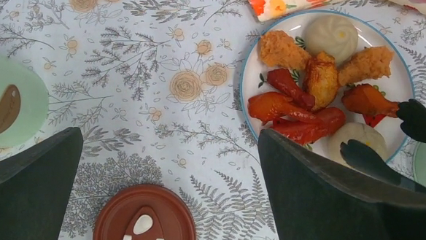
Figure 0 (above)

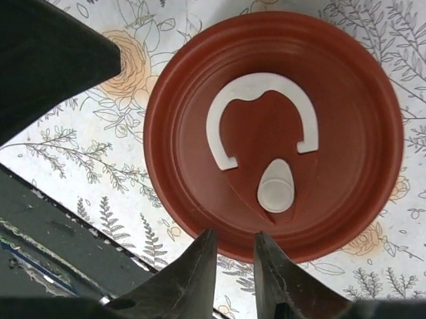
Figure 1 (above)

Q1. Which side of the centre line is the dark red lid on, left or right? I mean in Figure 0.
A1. left

